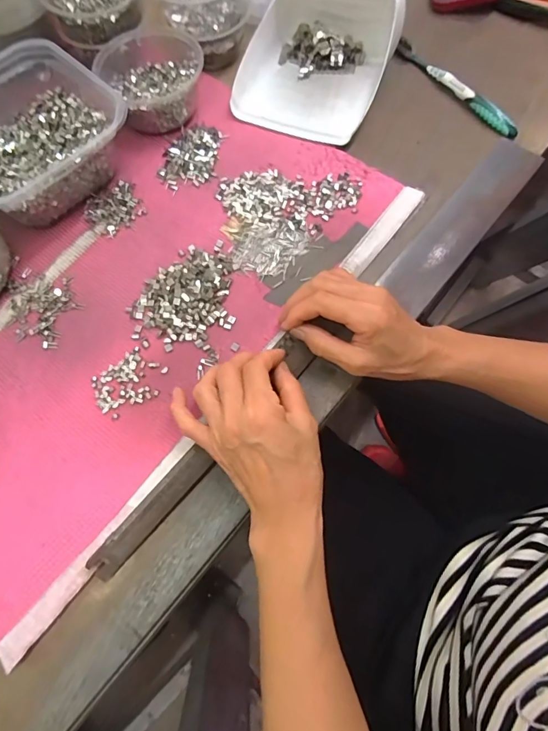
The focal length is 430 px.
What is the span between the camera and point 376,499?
22.50 inches

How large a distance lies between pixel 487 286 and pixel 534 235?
0.997ft

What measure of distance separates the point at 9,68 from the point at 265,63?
28.0 centimetres

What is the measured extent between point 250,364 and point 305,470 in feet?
0.28

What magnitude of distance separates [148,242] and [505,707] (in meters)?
0.42

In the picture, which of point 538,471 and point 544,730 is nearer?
point 544,730

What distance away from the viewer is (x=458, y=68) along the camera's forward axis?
19.40 inches

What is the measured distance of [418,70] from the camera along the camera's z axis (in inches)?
19.40

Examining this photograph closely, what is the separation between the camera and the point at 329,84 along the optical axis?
0.48 meters

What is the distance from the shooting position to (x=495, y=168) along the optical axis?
449 mm

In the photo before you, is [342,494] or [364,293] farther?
[342,494]

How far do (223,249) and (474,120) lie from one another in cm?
31.8

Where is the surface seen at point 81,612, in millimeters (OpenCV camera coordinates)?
(-145, 183, 326)

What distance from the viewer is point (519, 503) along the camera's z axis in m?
0.54

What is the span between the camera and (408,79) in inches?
19.27

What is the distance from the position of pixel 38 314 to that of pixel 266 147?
0.962ft

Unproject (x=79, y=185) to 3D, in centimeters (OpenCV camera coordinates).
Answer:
(-19.4, -18.0, 39.7)

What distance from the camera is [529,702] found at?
23.9 centimetres

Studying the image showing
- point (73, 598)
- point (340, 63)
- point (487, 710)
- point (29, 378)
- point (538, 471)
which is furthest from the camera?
point (538, 471)

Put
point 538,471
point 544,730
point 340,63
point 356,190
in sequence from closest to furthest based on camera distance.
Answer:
point 544,730, point 356,190, point 340,63, point 538,471

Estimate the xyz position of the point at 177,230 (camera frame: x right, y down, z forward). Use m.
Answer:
(-0.099, -0.138, 0.419)

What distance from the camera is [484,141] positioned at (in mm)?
461

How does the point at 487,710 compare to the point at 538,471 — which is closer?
the point at 487,710
